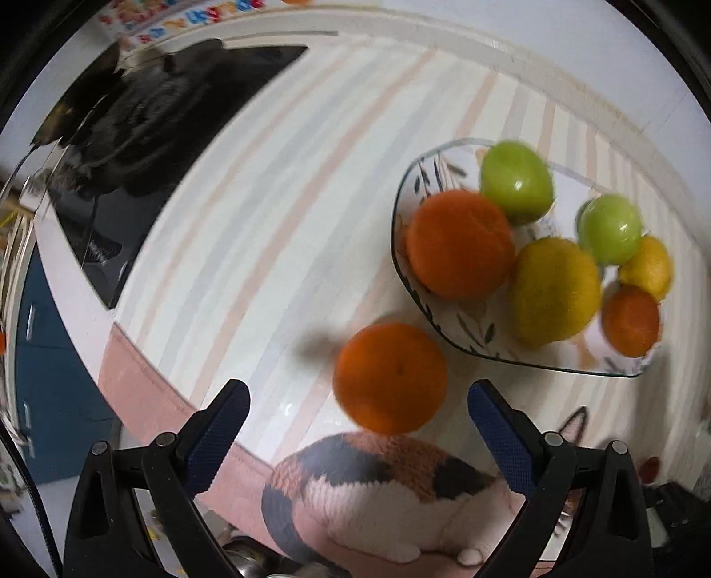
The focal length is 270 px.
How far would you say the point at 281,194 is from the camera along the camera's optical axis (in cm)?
19.7

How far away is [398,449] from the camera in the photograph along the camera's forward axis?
161 mm

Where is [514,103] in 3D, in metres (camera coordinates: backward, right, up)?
(-0.198, 0.169, 0.214)

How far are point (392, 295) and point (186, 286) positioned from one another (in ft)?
0.538

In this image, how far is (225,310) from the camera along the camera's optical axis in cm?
18.6

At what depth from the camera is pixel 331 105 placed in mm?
211

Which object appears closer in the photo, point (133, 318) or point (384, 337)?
point (384, 337)

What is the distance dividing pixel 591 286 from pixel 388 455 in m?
0.162

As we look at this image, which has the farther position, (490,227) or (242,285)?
(242,285)

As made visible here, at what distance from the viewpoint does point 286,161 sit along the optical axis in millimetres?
202

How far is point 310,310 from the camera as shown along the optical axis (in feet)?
0.593

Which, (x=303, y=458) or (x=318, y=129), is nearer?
(x=303, y=458)

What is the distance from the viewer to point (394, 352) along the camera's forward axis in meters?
0.128

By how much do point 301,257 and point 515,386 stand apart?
17.6 centimetres

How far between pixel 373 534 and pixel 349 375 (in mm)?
141

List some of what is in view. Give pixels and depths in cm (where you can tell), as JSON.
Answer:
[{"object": "loose orange", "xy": [389, 378], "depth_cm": 12.4}, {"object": "tabletop", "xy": [249, 214], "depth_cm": 19.7}, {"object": "glass plate", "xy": [448, 325]}]

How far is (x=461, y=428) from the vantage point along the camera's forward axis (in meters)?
0.160

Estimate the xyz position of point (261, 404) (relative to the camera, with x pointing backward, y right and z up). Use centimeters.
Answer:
(-17.3, -6.7, -7.1)
